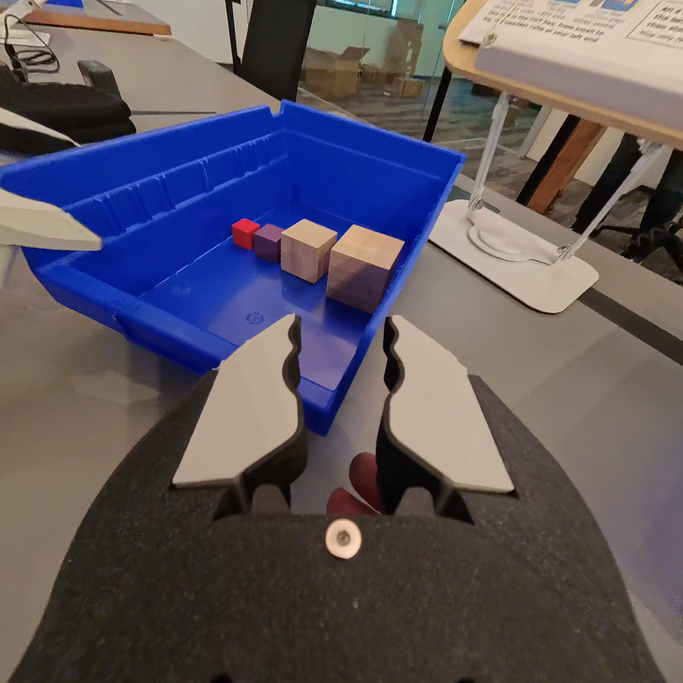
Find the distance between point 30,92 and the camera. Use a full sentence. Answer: Relative to the camera, point 30,92 sits at a depth of 0.394 m.
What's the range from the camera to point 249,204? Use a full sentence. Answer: In this image, the depth of point 249,204 is roughly 0.316 m.
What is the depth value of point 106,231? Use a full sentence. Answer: The z-distance from the camera to point 106,231 is 0.198 m.
